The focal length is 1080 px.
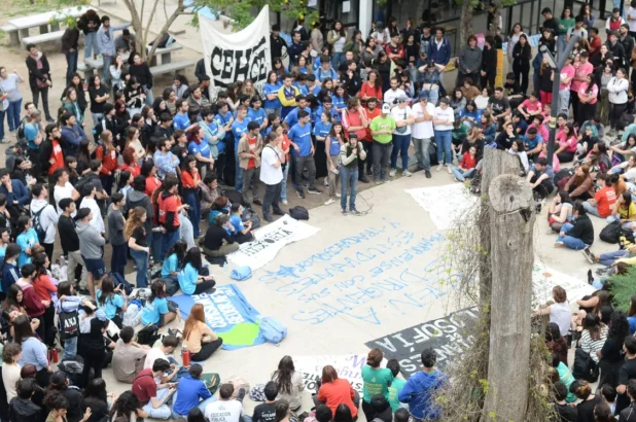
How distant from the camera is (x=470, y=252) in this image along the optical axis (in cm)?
955

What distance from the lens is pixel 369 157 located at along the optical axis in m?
18.3

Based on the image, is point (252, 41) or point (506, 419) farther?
point (252, 41)

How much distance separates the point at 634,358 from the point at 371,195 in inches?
280

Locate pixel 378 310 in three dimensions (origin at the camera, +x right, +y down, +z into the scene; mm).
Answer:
(822, 1355, 14707)

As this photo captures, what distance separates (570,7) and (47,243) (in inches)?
626

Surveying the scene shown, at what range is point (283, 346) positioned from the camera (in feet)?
45.4

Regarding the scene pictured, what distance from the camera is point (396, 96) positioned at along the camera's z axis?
18770 mm

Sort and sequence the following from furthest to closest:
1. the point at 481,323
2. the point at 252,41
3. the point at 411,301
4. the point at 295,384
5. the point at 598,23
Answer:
the point at 598,23 → the point at 252,41 → the point at 411,301 → the point at 295,384 → the point at 481,323

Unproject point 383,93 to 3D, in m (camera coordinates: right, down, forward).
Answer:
(1.25, -2.26, 20.65)

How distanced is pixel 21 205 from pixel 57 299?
2.43 metres

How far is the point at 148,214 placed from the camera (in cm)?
1490

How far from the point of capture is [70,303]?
12605 millimetres

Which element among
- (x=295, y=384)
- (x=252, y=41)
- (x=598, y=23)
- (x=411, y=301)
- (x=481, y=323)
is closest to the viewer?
(x=481, y=323)

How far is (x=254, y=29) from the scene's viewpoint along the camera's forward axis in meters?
19.6

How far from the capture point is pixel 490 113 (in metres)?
18.7

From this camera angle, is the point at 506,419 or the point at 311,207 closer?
the point at 506,419

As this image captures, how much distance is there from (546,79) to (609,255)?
5.96 m

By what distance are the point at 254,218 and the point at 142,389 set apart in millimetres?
5130

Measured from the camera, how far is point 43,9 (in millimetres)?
25722

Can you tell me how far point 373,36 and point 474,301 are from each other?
12.8 meters

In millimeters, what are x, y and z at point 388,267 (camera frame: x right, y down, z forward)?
(1032, 821, 15771)

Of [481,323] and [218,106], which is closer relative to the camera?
[481,323]
